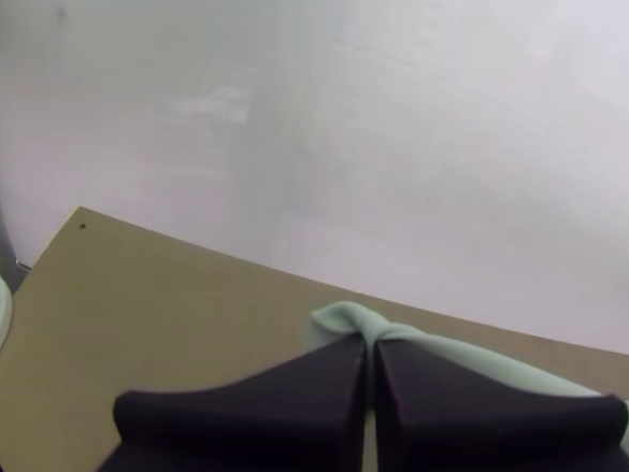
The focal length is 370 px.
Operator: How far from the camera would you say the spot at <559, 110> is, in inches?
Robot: About 16.0 inches from the camera.
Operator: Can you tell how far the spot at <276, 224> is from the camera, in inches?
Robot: It's roughly 20.6 inches from the lens.
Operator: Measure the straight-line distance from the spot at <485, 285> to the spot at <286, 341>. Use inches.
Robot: Just about 14.8 inches.
